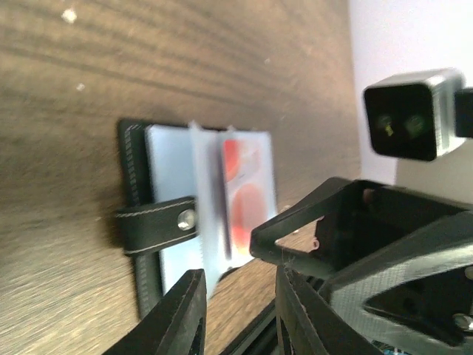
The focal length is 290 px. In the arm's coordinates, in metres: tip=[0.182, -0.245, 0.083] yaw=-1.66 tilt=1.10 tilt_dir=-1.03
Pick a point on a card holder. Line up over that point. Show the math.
Card holder: pixel (134, 159)
Where the gripper would land: (109, 266)
Error right in the picture ≈ 0.007 m
Error up in the picture ≈ 0.051 m
Picture right, in the arm's axes = (cos(yaw), sin(yaw)) = (cos(-1.66), sin(-1.66)) = (-0.089, -0.996)
Picture up, in the arm's axes = (-sin(yaw), cos(yaw)) = (0.996, -0.089)
Move = error right × picture right + error up × picture up = 0.007 × (-0.089, -0.996) + 0.051 × (0.996, -0.089) = (0.050, -0.012) m
Goal = tip + move = (0.182, -0.245) + (0.050, -0.012) = (0.232, -0.257) m
Distance to move = √(0.050² + (-0.012)²) = 0.051 m
Already lined up (within 0.02 m)? 0.051 ≥ 0.02, so no
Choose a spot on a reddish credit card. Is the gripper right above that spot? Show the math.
Reddish credit card: pixel (247, 184)
Where the gripper would land: (109, 266)
Error right in the picture ≈ 0.099 m
Error up in the picture ≈ 0.046 m
Picture right, in the arm's axes = (cos(yaw), sin(yaw)) = (cos(-1.66), sin(-1.66)) = (-0.089, -0.996)
Picture up, in the arm's axes = (-sin(yaw), cos(yaw)) = (0.996, -0.089)
Move = error right × picture right + error up × picture up = 0.099 × (-0.089, -0.996) + 0.046 × (0.996, -0.089) = (0.037, -0.103) m
Goal = tip + move = (0.182, -0.245) + (0.037, -0.103) = (0.219, -0.348) m
Distance to move = √(0.037² + (-0.103)²) = 0.109 m
Lined up (within 0.02 m)? 0.109 ≥ 0.02, so no
